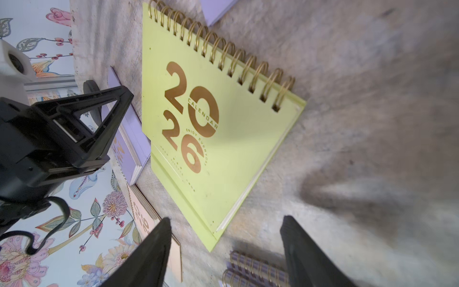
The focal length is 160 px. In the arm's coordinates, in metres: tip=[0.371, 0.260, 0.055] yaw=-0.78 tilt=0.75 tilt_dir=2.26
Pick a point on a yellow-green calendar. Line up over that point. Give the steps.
Yellow-green calendar: pixel (220, 113)
Spot straight below the gripper: (263, 190)
Error right in the picture ≈ -0.032 m
Error up in the picture ≈ 0.055 m
Picture right, in the arm's axes = (cos(yaw), sin(yaw)) = (cos(-0.78), sin(-0.78)) = (0.711, -0.703)
Picture up, in the arm's axes = (-sin(yaw), cos(yaw)) = (0.703, 0.711)
Move = error right × picture right + error up × picture up = -0.032 × (0.711, -0.703) + 0.055 × (0.703, 0.711) = (0.016, 0.062) m
Target = tip + move = (0.371, 0.260) + (0.016, 0.062) = (0.387, 0.322) m
Distance to move = √(0.016² + 0.062²) = 0.064 m
Lined up before the move (within 0.02 m)? 0.064 ≥ 0.02, so no
